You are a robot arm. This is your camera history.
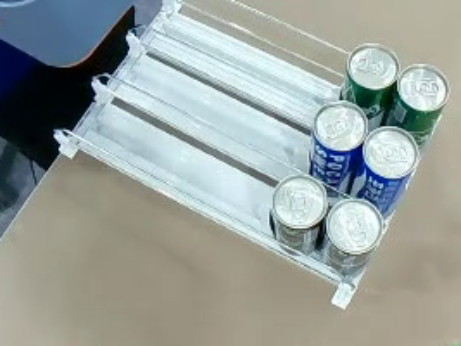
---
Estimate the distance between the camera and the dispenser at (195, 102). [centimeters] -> 73.7 centimetres.
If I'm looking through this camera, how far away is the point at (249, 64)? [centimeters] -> 74.9 centimetres.
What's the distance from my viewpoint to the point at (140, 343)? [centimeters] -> 64.8 centimetres.
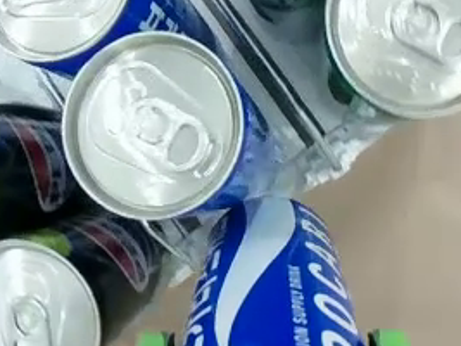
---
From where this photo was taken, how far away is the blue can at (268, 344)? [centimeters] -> 12.0 centimetres.
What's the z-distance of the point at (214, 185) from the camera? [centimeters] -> 15.9 centimetres.
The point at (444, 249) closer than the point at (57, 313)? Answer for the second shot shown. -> No.
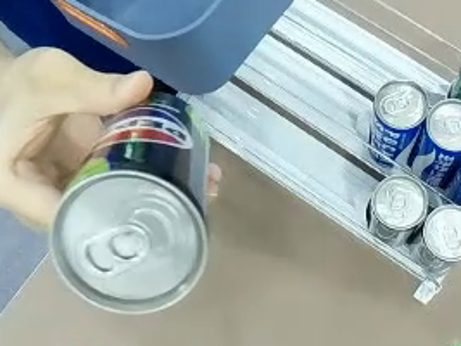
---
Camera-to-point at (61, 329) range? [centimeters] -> 69.7 centimetres.
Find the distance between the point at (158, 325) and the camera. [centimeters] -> 68.1 centimetres.
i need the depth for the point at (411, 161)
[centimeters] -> 66.4 centimetres.
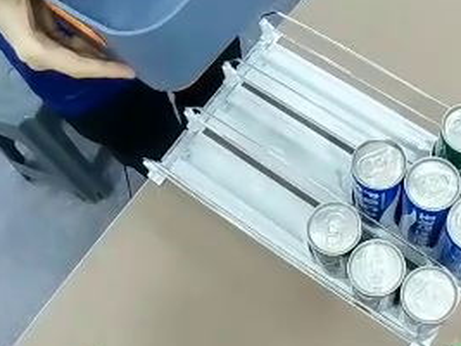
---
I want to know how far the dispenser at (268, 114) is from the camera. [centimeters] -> 74.5 centimetres.
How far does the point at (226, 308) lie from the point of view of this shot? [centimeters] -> 68.0 centimetres.
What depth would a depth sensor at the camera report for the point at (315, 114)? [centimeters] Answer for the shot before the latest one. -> 71.4 centimetres.
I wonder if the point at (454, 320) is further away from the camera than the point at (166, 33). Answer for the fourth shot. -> Yes.
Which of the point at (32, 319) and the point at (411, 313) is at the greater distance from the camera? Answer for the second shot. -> The point at (411, 313).
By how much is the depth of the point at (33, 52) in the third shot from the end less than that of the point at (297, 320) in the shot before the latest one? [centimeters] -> 49.2 centimetres.
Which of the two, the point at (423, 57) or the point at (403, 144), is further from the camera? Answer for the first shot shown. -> The point at (423, 57).
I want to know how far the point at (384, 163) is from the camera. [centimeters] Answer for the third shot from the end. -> 30.5 centimetres.
